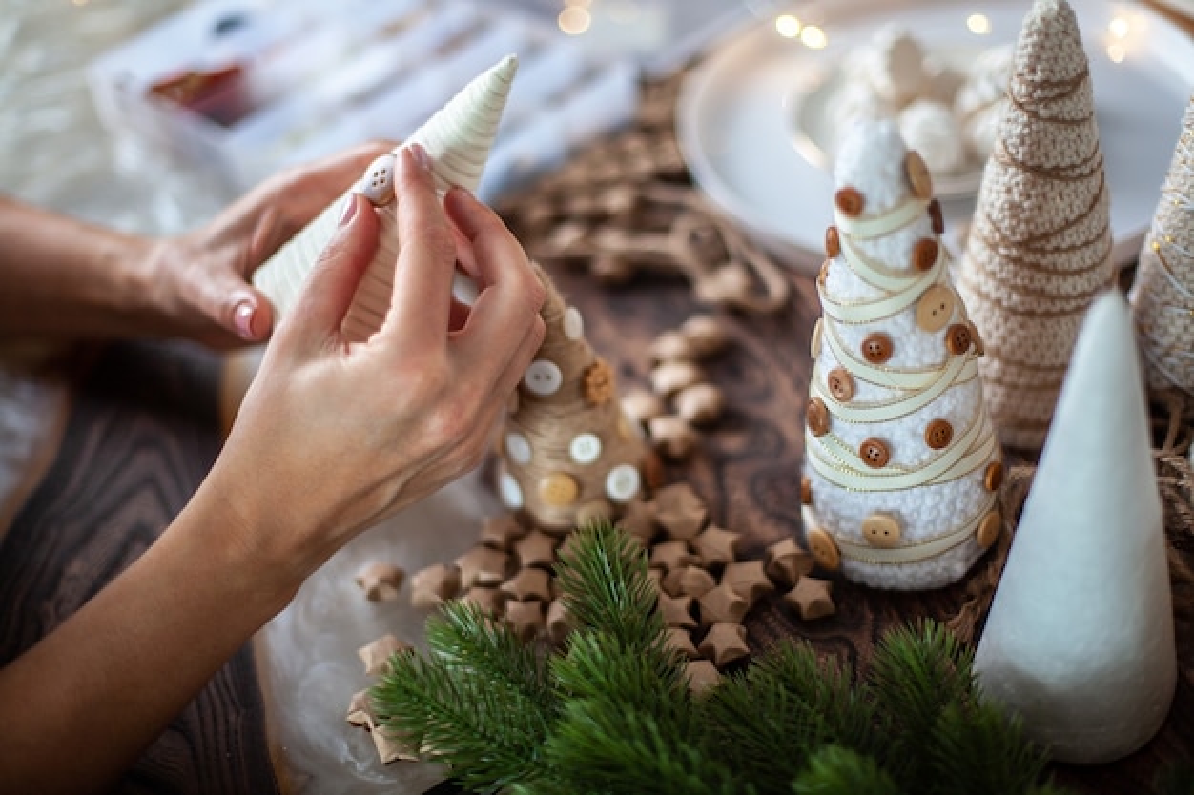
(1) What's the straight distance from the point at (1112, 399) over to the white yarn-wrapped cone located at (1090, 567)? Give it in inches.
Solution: About 2.3 inches
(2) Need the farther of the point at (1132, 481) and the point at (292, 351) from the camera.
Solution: The point at (292, 351)
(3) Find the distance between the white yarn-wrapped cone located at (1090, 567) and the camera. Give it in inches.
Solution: About 19.4 inches
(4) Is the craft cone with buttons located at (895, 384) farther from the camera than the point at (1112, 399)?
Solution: Yes
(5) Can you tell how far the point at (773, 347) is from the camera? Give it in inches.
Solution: About 28.6 inches
